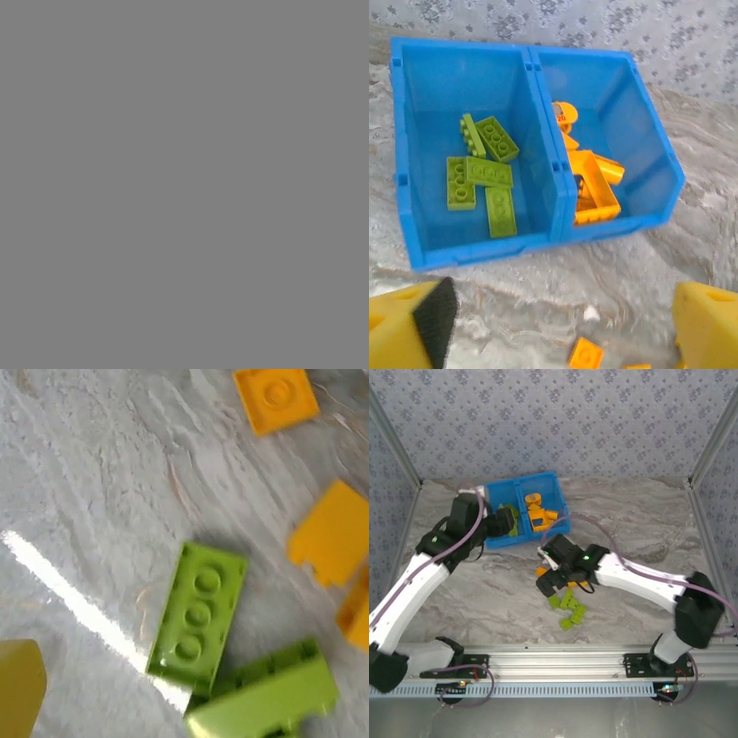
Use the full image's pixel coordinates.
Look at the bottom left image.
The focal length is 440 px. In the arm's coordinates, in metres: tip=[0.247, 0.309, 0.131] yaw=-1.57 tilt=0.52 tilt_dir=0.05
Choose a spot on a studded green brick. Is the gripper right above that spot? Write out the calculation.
Studded green brick: at (197, 615)
Where the gripper would land: (259, 582)
Offset right in the picture: about -0.029 m
Offset up in the picture: about -0.013 m
Picture right, in the arm's axes = (cos(yaw), sin(yaw)) = (cos(-1.57), sin(-1.57)) = (0.001, -1.000)
Picture up, in the arm's axes = (-sin(yaw), cos(yaw)) = (1.000, 0.001)
Move = offset right * picture right + offset up * picture up = -0.029 * (0.001, -1.000) + (-0.013) * (1.000, 0.001) = (-0.013, 0.029) m
New position = tip + move = (0.247, 0.309) + (-0.013, 0.029) = (0.234, 0.338) m
Length of the move = sqrt((-0.013)^2 + 0.029^2) = 0.032 m
Lined up (within 0.02 m)? 0.032 >= 0.02, so no
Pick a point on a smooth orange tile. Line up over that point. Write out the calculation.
Smooth orange tile: at (338, 531)
Where the gripper would land: (259, 582)
Offset right in the picture: about 0.036 m
Offset up in the picture: about 0.024 m
Picture right, in the arm's axes = (cos(yaw), sin(yaw)) = (cos(-1.57), sin(-1.57)) = (0.001, -1.000)
Picture up, in the arm's axes = (-sin(yaw), cos(yaw)) = (1.000, 0.001)
Move = offset right * picture right + offset up * picture up = 0.036 * (0.001, -1.000) + 0.024 * (1.000, 0.001) = (0.024, -0.036) m
New position = tip + move = (0.247, 0.309) + (0.024, -0.036) = (0.271, 0.273) m
Length of the move = sqrt(0.024^2 + (-0.036)^2) = 0.043 m
Lined up before the move (within 0.02 m)? 0.043 >= 0.02, so no
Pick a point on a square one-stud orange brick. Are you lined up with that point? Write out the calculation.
Square one-stud orange brick: at (275, 393)
Where the gripper would land: (259, 582)
Offset right in the picture: about 0.009 m
Offset up in the picture: about 0.089 m
Picture right, in the arm's axes = (cos(yaw), sin(yaw)) = (cos(-1.57), sin(-1.57)) = (0.001, -1.000)
Picture up, in the arm's axes = (-sin(yaw), cos(yaw)) = (1.000, 0.001)
Move = offset right * picture right + offset up * picture up = 0.009 * (0.001, -1.000) + 0.089 * (1.000, 0.001) = (0.089, -0.009) m
New position = tip + move = (0.247, 0.309) + (0.089, -0.009) = (0.336, 0.300) m
Length of the move = sqrt(0.089^2 + (-0.009)^2) = 0.089 m
Lined up (within 0.02 m)? 0.089 >= 0.02, so no
